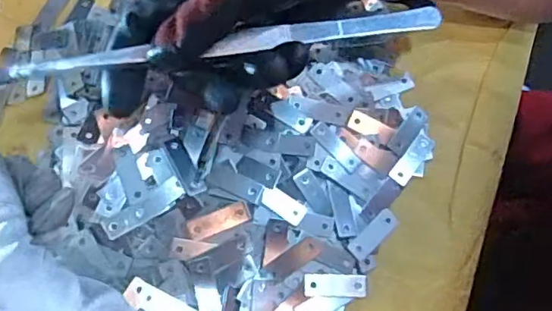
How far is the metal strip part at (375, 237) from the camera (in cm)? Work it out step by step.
Edge pixels: (352, 254), (394, 215)
Physical span ≈ 3.4 cm
Span in the image = sqrt((394 - 352)^2 + (254 - 215)^2) = 57 px
Focal length ≈ 580 px
Depth = focal length * physical span / span in the image = 580 * 3.4 / 57 = 34.6 cm
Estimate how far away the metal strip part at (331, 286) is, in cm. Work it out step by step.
Edge pixels: (303, 285), (366, 286)
Physical span ≈ 3.5 cm
Span in the image = sqrt((366 - 303)^2 + (286 - 285)^2) = 63 px
Depth = focal length * physical span / span in the image = 580 * 3.5 / 63 = 32.2 cm
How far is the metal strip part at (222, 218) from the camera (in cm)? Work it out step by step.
Edge pixels: (187, 234), (249, 210)
Physical span ≈ 3.7 cm
Span in the image = sqrt((249 - 187)^2 + (234 - 210)^2) = 66 px
Depth = focal length * physical span / span in the image = 580 * 3.7 / 66 = 32.5 cm
